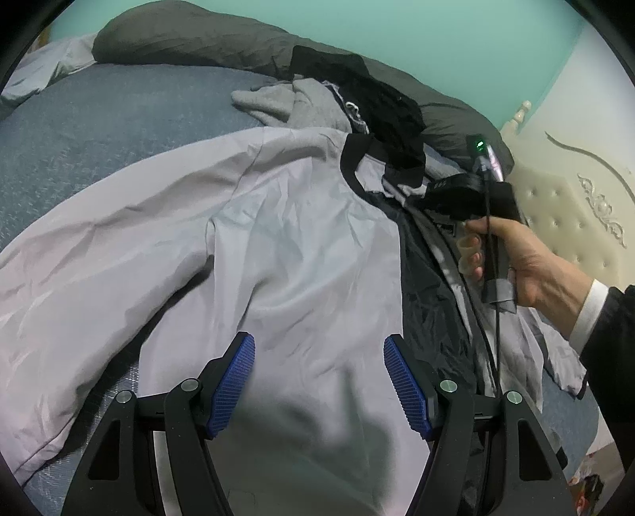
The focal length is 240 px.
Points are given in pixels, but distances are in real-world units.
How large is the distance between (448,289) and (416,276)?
4.5 centimetres

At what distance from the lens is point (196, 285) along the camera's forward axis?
138 mm

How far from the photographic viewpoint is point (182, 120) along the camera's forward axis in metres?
0.265

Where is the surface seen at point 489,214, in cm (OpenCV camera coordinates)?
(19.8, -6.5, 22.4)

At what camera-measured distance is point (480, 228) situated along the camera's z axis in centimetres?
23.8

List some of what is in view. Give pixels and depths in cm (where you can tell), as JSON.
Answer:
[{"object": "blue-grey bedspread", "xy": [99, 131]}, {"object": "pale lilac-grey zip jacket", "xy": [301, 246], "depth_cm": 19.9}, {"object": "grey knit garment", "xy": [313, 105], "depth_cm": 32.1}, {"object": "dark pillow", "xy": [190, 38]}]

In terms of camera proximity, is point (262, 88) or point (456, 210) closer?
point (456, 210)

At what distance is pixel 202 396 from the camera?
7.3 cm

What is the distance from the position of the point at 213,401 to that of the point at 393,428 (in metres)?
0.137

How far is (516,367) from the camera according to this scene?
224 mm

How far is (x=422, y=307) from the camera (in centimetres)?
23.4

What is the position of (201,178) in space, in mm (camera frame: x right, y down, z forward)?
(-97, -78, 176)

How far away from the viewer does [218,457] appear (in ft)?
0.311

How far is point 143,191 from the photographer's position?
14.5 cm

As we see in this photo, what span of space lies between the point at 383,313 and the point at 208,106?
1.357 ft

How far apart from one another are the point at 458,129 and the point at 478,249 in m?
0.745

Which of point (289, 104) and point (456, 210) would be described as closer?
point (456, 210)

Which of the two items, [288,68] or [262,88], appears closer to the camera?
[262,88]
